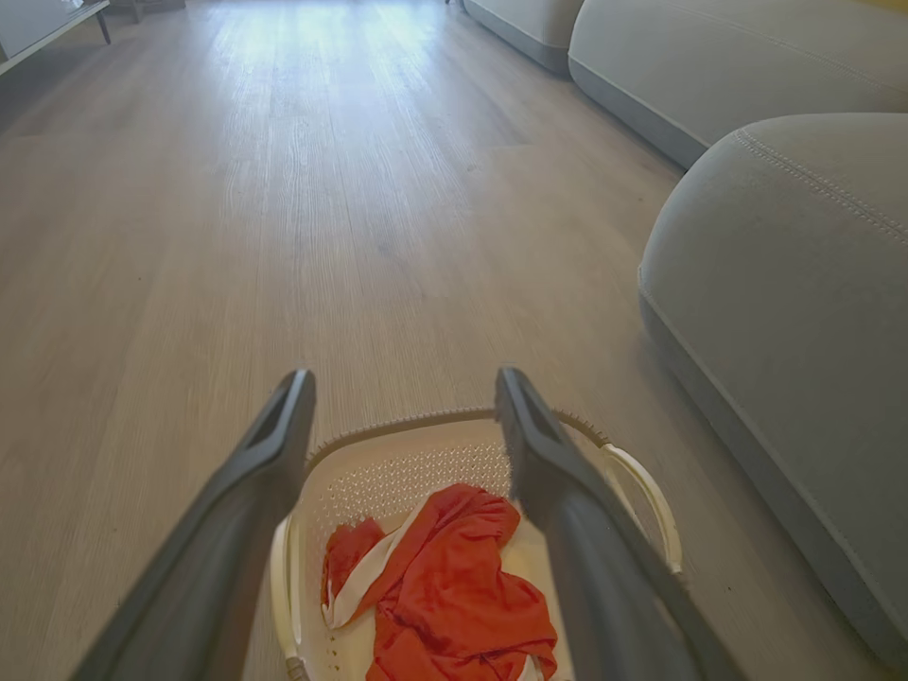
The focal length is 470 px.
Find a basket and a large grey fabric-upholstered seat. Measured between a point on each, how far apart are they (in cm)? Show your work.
Basket: at (378, 469), depth ≈ 46.5 cm
Large grey fabric-upholstered seat: at (836, 258), depth ≈ 38.6 cm
Difference across the image ≈ 44.6 cm
Depth difference = 46.5 − 38.6 = 7.9 cm
Distance = √(difference across the image² + depth difference²) = √(44.6² + 7.9²) = 45.3 cm
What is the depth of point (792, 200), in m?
0.427
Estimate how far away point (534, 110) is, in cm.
145.7
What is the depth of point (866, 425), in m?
0.362
